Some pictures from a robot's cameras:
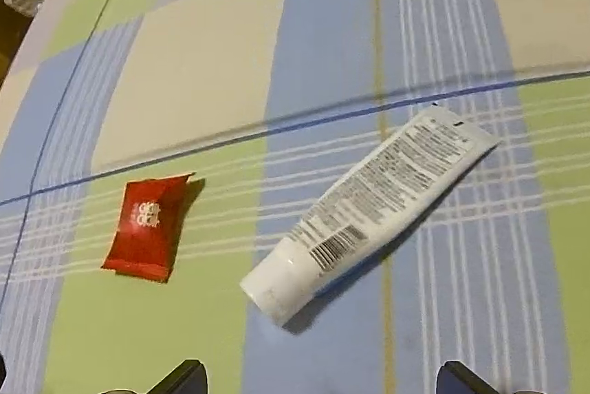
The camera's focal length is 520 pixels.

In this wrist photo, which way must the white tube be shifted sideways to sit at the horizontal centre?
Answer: Left.
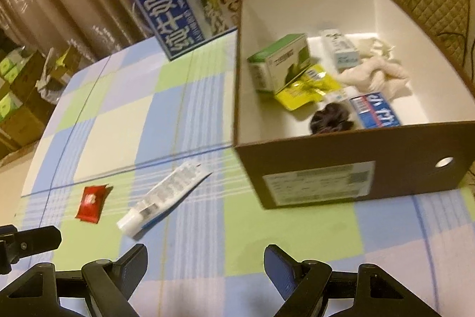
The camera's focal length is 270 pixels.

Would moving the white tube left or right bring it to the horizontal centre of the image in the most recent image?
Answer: Right.
